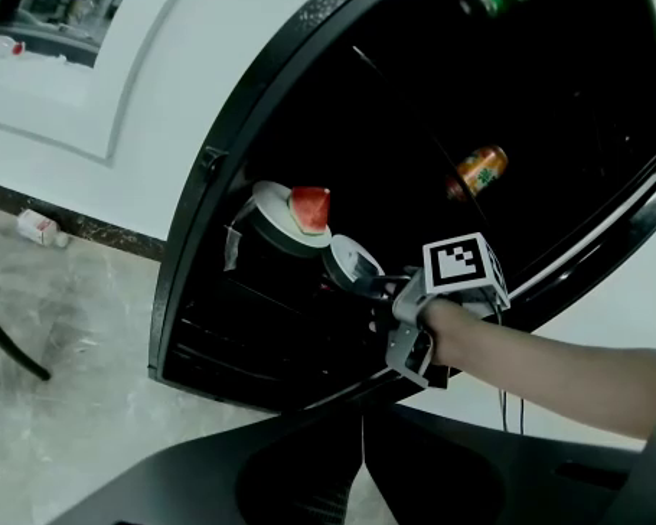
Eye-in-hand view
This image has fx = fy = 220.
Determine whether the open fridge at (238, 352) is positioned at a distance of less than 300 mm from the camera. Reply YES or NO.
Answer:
NO.
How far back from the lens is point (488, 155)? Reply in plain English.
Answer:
Measured from the camera, point (488, 155) is 282 mm away.
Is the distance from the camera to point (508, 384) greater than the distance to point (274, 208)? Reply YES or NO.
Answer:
NO.
